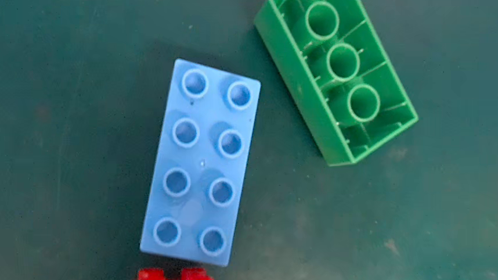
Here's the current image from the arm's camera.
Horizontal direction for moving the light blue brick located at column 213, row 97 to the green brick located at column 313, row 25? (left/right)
right

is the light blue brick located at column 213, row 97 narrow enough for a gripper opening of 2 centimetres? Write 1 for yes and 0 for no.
0

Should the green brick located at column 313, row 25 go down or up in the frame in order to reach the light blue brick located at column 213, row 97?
down

